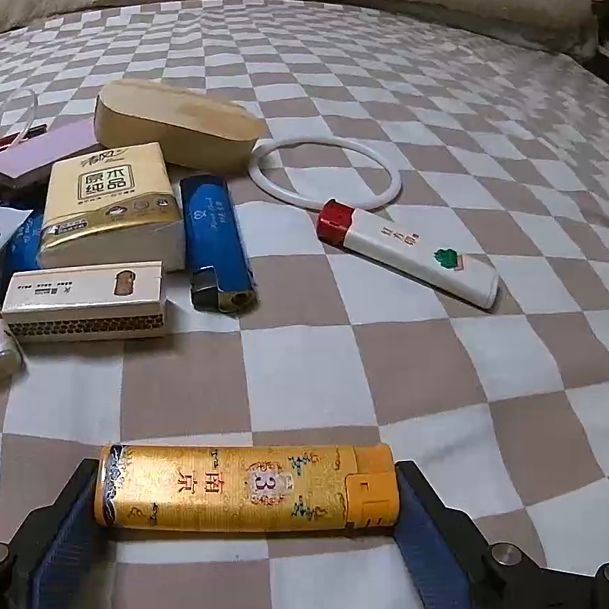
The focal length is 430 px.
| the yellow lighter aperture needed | 0.021 metres |
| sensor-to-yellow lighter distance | 0.099 metres |
